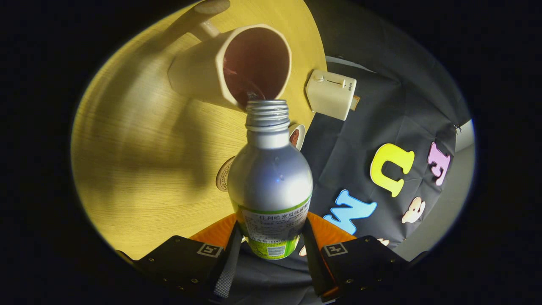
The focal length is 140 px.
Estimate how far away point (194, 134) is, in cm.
16.7
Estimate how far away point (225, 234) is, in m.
0.092
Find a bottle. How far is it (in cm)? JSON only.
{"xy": [269, 176], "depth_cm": 7.6}
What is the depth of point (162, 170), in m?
0.138
